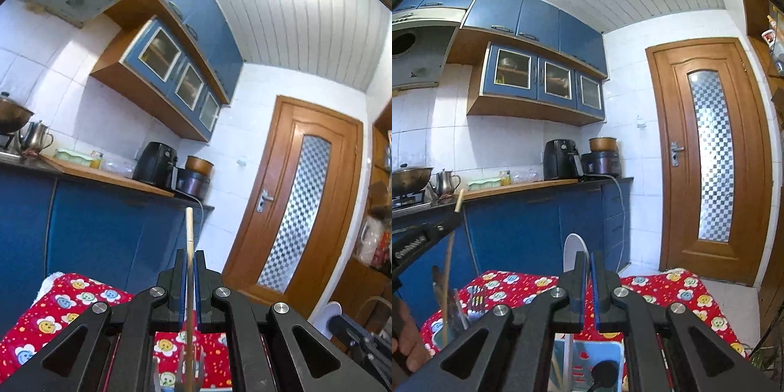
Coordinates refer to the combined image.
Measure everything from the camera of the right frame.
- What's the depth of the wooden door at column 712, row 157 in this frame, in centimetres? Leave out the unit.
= 106.6
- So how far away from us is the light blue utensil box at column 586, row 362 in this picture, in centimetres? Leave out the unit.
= 12.8
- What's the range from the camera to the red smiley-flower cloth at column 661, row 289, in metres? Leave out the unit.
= 0.338
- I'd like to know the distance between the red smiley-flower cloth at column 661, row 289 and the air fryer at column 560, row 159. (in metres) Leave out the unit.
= 1.012
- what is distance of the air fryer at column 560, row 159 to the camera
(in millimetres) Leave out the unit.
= 1186
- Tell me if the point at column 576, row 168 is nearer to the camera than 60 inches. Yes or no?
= Yes.
